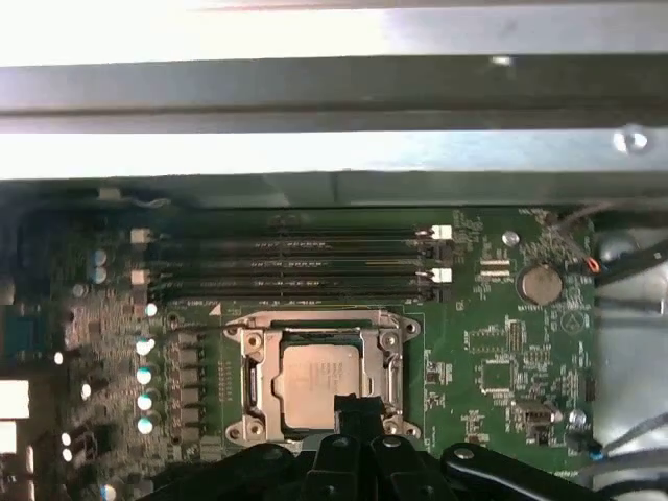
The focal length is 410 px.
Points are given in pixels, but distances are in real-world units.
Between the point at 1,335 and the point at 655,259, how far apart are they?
1.151ft

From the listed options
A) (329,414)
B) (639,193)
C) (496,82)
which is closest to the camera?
(496,82)

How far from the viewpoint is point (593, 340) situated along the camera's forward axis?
0.232 meters

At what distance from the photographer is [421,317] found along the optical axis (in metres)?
0.220

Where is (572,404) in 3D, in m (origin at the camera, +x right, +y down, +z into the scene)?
(0.129, 0.080, 0.220)

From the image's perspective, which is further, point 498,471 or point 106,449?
point 106,449

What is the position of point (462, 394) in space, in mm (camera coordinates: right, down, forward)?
(69, 74, 221)

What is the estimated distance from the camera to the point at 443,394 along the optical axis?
221 mm

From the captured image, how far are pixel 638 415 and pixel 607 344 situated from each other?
0.044m

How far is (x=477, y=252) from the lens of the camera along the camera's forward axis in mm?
219

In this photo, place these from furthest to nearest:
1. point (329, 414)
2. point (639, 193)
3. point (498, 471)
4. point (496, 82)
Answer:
1. point (329, 414)
2. point (639, 193)
3. point (498, 471)
4. point (496, 82)

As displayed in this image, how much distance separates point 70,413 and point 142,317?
68 millimetres

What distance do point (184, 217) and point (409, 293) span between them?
0.127 meters

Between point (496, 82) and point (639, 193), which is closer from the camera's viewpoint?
point (496, 82)

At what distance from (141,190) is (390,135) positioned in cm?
15.4

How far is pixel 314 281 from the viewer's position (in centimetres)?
21.9

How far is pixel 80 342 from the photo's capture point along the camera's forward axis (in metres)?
0.224

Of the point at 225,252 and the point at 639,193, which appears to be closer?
the point at 639,193

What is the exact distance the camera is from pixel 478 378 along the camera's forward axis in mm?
220

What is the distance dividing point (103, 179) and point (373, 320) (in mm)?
166

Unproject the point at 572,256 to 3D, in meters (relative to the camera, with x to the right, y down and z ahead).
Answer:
(0.127, 0.000, 0.218)

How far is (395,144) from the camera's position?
69 mm

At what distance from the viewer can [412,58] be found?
6.7 centimetres
